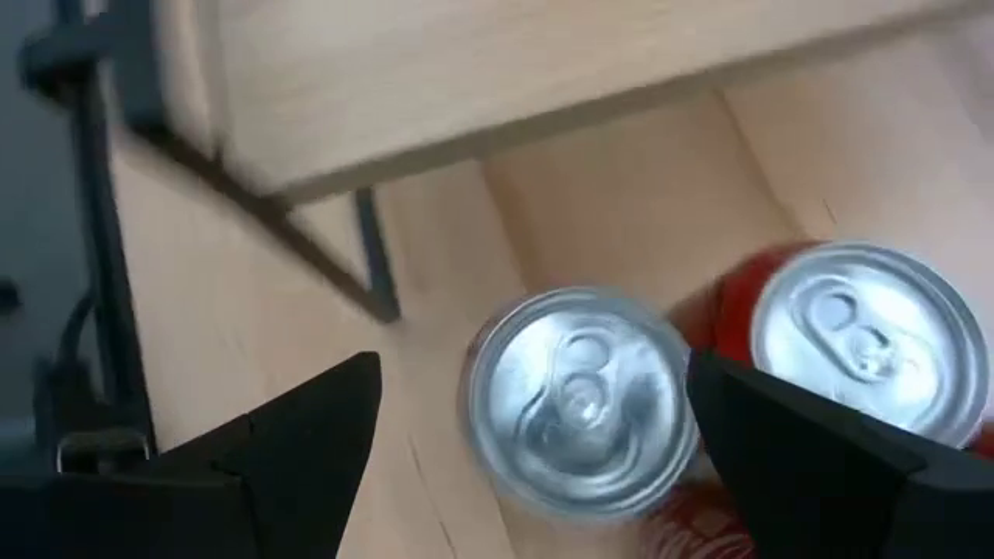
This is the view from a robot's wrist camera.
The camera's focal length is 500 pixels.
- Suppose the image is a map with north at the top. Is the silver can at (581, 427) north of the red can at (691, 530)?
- Yes.
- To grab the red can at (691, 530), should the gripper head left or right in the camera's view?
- Right.
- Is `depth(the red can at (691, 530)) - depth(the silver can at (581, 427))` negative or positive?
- Positive.
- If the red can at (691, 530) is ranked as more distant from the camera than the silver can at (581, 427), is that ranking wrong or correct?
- Correct.
